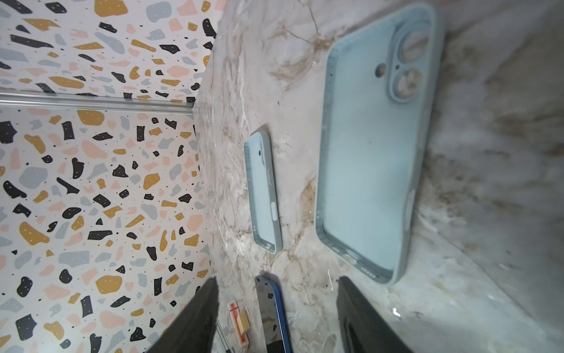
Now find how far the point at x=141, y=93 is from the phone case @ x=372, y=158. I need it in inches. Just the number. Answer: 30.2
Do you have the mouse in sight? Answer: No
